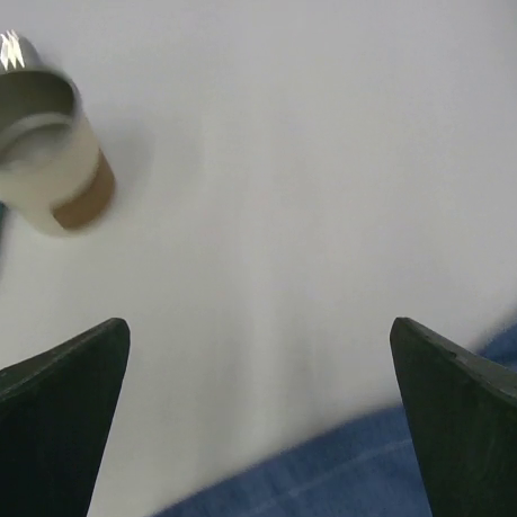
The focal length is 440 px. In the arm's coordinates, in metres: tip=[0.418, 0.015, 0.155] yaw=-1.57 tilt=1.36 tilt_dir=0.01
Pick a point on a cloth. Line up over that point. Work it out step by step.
Cloth: at (351, 480)
Where the gripper would land: (268, 402)
Gap right in the picture ≈ 0.046 m
Gap up in the picture ≈ -0.042 m
Picture right, in the arm's axes = (cos(yaw), sin(yaw)) = (cos(-1.57), sin(-1.57)) = (0.001, -1.000)
Picture up, in the arm's axes = (-sin(yaw), cos(yaw)) = (1.000, 0.001)
Move = gap right × picture right + gap up × picture up = 0.046 × (0.001, -1.000) + (-0.042) × (1.000, 0.001) = (-0.042, -0.046) m
Goal = tip + move = (0.418, 0.015) + (-0.042, -0.046) = (0.376, -0.031) m
Distance to move = √((-0.042)² + (-0.046)²) = 0.062 m
Lined up already (within 0.02 m)? 0.062 ≥ 0.02, so no
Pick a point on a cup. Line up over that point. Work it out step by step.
Cup: at (16, 127)
Where the gripper would land: (268, 402)
Gap right in the picture ≈ -0.155 m
Gap up in the picture ≈ 0.151 m
Picture right, in the arm's axes = (cos(yaw), sin(yaw)) = (cos(-1.57), sin(-1.57)) = (0.001, -1.000)
Picture up, in the arm's axes = (-sin(yaw), cos(yaw)) = (1.000, 0.001)
Move = gap right × picture right + gap up × picture up = -0.155 × (0.001, -1.000) + 0.151 × (1.000, 0.001) = (0.151, 0.155) m
Goal = tip + move = (0.418, 0.015) + (0.151, 0.155) = (0.569, 0.170) m
Distance to move = √(0.151² + 0.155²) = 0.216 m
Lined up already (within 0.02 m)? 0.216 ≥ 0.02, so no
